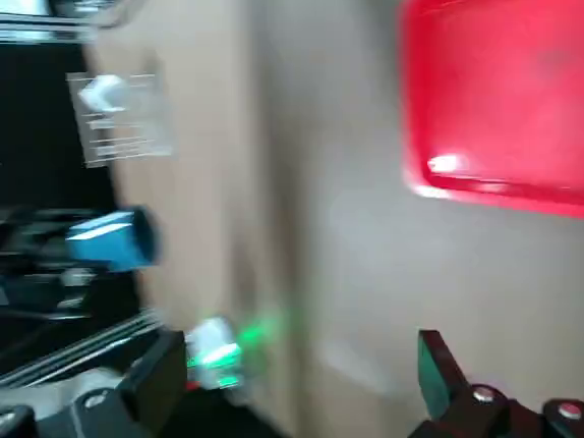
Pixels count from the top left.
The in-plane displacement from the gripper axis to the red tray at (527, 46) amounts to 22.6 cm to the right and 18.4 cm up.
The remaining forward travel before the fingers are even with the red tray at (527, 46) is 29.5 cm.
